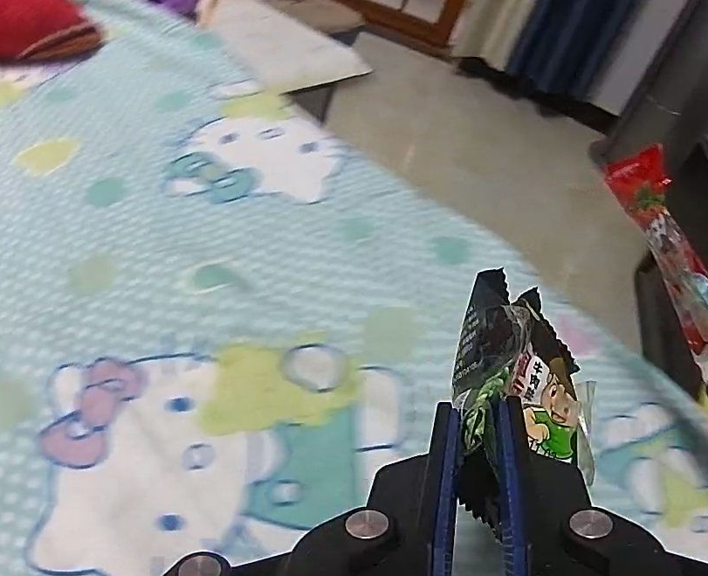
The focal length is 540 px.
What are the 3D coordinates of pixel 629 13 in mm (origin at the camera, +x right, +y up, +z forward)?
(950, 1019, 1584)

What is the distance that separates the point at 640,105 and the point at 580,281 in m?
0.761

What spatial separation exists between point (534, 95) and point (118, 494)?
2125 mm

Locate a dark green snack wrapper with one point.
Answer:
[515,368]

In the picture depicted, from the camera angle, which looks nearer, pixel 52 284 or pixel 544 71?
pixel 52 284

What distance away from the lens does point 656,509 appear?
165mm

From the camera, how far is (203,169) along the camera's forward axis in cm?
25.8

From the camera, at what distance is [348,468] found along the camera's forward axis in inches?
6.63

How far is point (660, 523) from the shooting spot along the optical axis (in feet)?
0.528

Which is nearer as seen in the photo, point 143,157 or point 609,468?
point 609,468

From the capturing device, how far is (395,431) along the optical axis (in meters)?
0.180

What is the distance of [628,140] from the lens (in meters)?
1.579

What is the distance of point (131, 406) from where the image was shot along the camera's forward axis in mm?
165

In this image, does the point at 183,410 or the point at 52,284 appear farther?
the point at 52,284

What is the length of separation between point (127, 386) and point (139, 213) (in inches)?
3.49

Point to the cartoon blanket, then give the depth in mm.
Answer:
(37, 228), 206 mm

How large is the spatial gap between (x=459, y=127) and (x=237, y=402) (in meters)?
1.590

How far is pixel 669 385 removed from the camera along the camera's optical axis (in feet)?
0.779

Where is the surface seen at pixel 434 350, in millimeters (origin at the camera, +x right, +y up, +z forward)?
(31, -24, 209)
